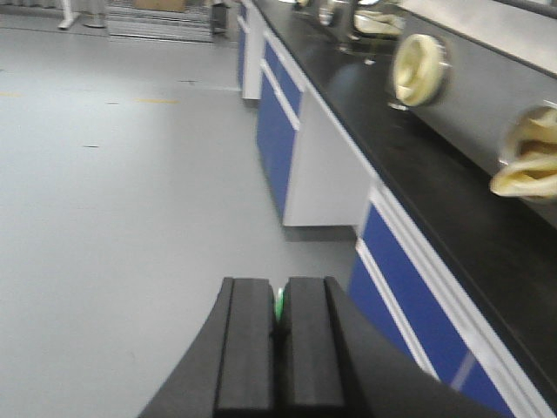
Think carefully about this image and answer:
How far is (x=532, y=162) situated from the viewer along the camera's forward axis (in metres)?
0.679

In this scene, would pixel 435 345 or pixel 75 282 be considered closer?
pixel 435 345

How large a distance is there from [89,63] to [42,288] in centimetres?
249.0

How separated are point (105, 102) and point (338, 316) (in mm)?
3029

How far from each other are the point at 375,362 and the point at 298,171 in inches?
62.73

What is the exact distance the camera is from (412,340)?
789 millimetres

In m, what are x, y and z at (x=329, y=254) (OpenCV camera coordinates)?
(0.221, 0.249, 1.804)

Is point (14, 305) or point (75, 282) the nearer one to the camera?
point (14, 305)

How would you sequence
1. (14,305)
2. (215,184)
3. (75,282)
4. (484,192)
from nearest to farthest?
(484,192) → (14,305) → (75,282) → (215,184)

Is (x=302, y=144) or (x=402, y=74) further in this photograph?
(x=302, y=144)

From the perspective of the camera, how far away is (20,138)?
230.1 cm

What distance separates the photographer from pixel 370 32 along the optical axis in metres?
1.596

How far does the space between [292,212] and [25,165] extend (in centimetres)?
133.2

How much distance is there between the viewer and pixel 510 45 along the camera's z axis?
2.434 feet

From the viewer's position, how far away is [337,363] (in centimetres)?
9.0

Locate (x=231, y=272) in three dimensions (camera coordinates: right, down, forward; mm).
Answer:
(-173, 291, 1627)

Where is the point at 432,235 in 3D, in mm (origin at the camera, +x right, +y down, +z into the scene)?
(252, 65, 695)

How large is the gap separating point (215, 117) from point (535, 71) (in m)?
2.346

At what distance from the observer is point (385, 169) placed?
86.0 centimetres

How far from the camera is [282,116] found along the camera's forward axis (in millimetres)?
1811

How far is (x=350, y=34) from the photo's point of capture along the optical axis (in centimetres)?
158.4

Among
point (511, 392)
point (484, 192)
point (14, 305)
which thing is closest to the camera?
point (511, 392)

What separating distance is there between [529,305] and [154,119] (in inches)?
97.81
